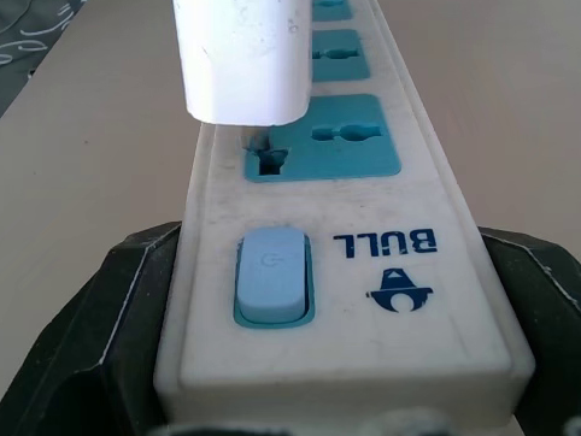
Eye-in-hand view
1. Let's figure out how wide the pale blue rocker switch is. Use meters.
~0.011 m
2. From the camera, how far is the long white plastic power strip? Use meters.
~0.081 m
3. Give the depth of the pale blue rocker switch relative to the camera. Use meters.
~0.076 m
